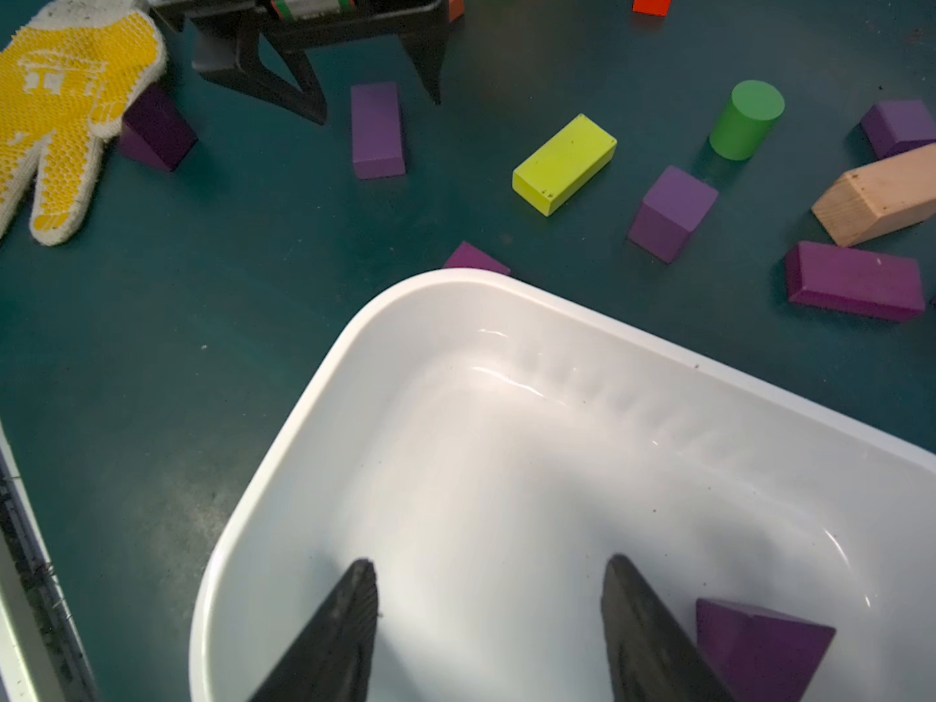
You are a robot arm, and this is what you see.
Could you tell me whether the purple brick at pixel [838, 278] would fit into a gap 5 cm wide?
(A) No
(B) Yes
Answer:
B
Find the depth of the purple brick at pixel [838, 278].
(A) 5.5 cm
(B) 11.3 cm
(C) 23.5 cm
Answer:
C
